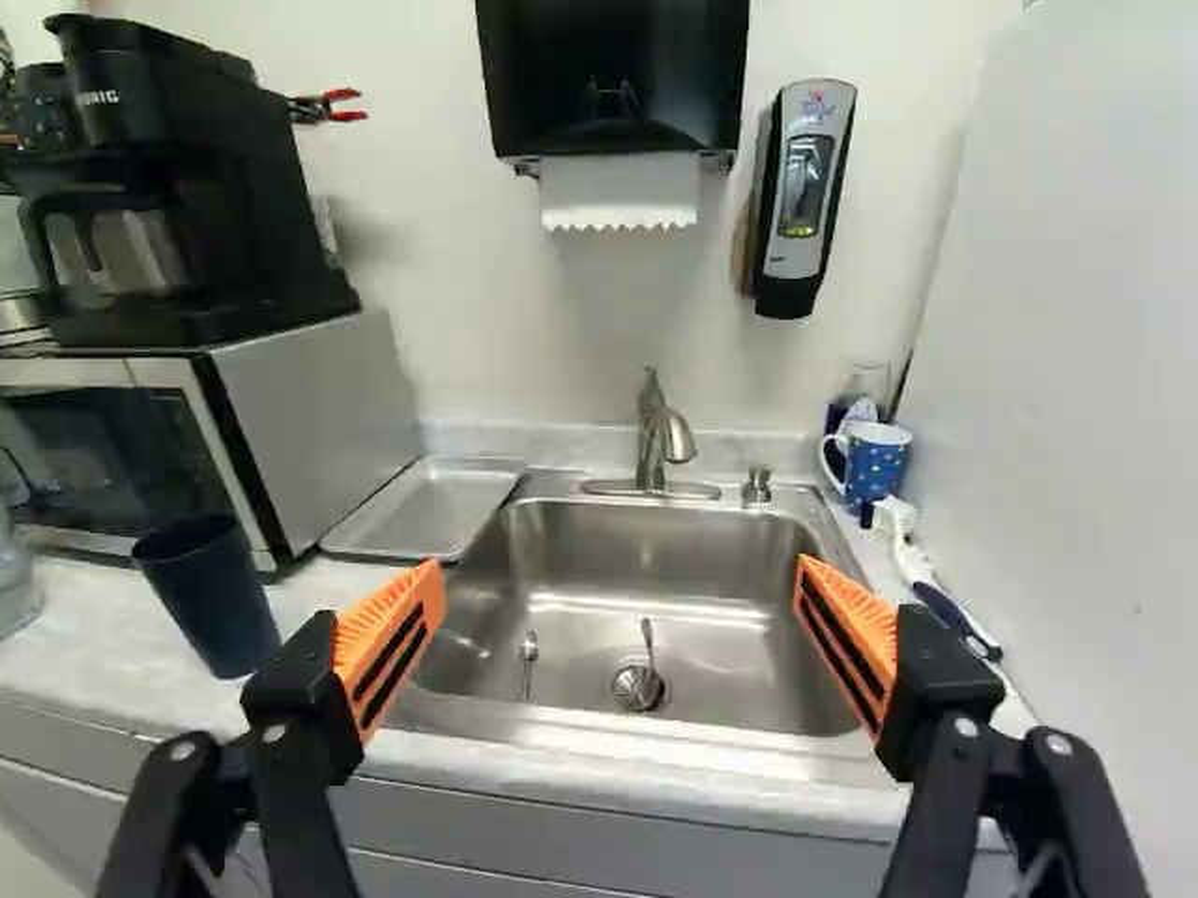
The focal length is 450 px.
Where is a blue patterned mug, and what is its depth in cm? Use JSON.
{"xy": [875, 449], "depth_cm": 64.6}
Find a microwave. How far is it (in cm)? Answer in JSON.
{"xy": [281, 431], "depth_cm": 55.6}
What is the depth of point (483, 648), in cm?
66.6
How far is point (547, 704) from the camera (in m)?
0.659
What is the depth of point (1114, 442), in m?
0.346
